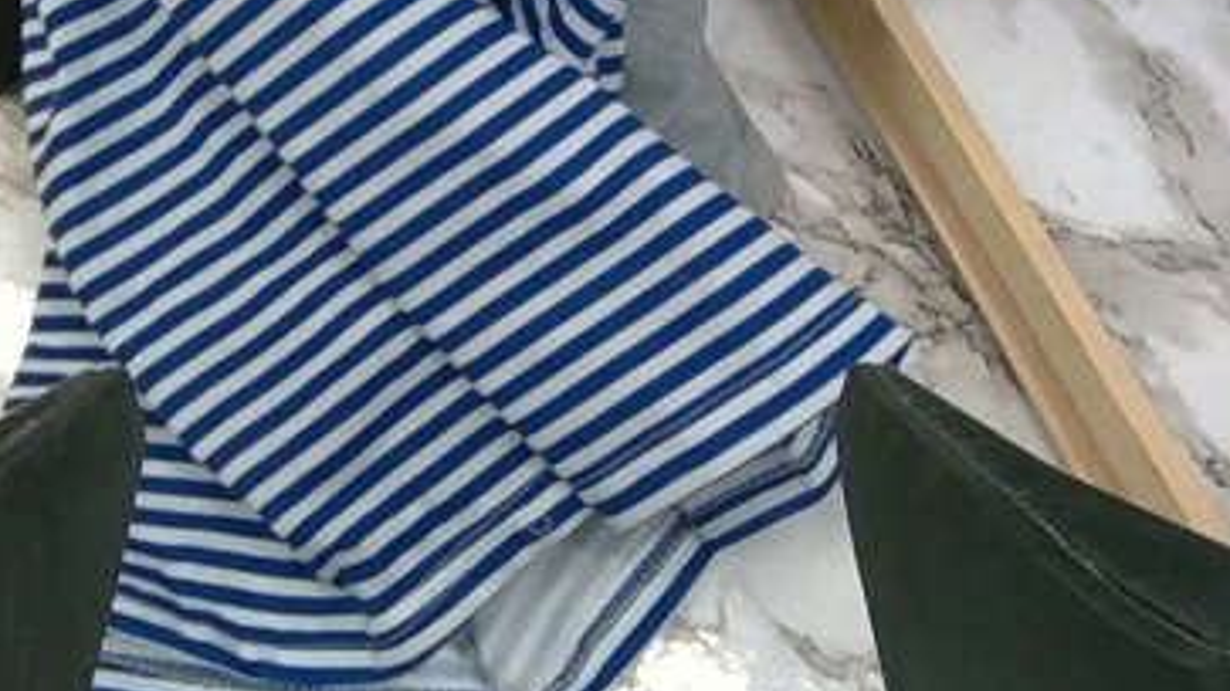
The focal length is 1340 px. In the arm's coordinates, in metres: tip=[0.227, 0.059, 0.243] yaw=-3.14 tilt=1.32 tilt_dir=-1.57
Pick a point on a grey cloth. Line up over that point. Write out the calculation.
Grey cloth: pixel (682, 99)
Going straight down, the gripper lands at: (518, 667)
Offset right in the image ≈ 0.048 m
Offset up in the image ≈ 0.153 m
Image right, in the arm's axes = (cos(yaw), sin(yaw)) = (cos(-3.14), sin(-3.14)) = (-1.000, -0.002)
Image up, in the arm's axes = (-sin(yaw), cos(yaw)) = (0.002, -1.000)
Move = offset right × image right + offset up × image up = 0.048 × (-1.000, -0.002) + 0.153 × (0.002, -1.000) = (-0.048, -0.153) m
Target = tip + move = (0.227, 0.059) + (-0.048, -0.153) = (0.179, -0.094) m
Distance to move = √((-0.048)² + (-0.153)²) = 0.160 m
Lined up before the move (within 0.02 m)? 0.160 ≥ 0.02, so no
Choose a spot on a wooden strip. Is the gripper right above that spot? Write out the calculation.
Wooden strip: pixel (1113, 438)
Going straight down, the gripper lands at: (518, 667)
Offset right in the image ≈ 0.156 m
Offset up in the image ≈ 0.052 m
Image right, in the arm's axes = (cos(yaw), sin(yaw)) = (cos(-3.14), sin(-3.14)) = (-1.000, -0.002)
Image up, in the arm's axes = (-sin(yaw), cos(yaw)) = (0.002, -1.000)
Move = offset right × image right + offset up × image up = 0.156 × (-1.000, -0.002) + 0.052 × (0.002, -1.000) = (-0.156, -0.052) m
Target = tip + move = (0.227, 0.059) + (-0.156, -0.052) = (0.071, 0.007) m
Distance to move = √((-0.156)² + (-0.052)²) = 0.164 m
Lined up (within 0.02 m)? 0.164 ≥ 0.02, so no
